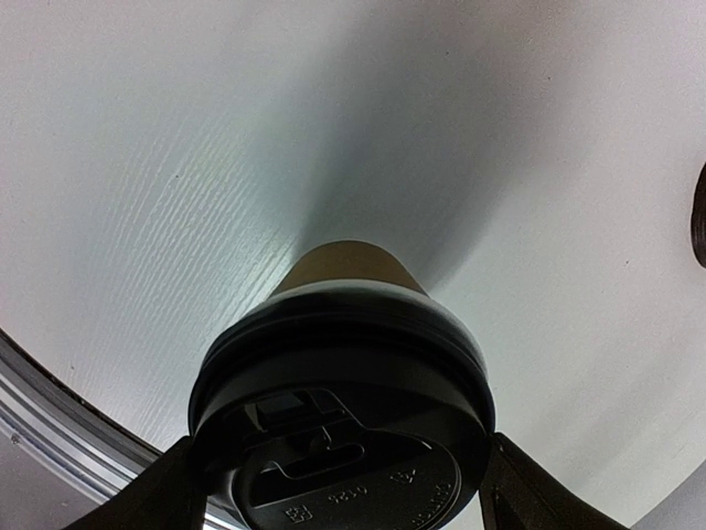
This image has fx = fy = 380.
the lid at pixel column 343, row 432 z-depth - 0.074 m.
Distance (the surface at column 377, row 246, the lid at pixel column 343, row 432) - 0.122 m.
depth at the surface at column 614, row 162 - 0.171 m.
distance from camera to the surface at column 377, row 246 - 0.187 m.
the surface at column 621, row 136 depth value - 0.166 m.
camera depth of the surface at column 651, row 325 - 0.206 m.
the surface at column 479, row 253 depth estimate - 0.190 m.
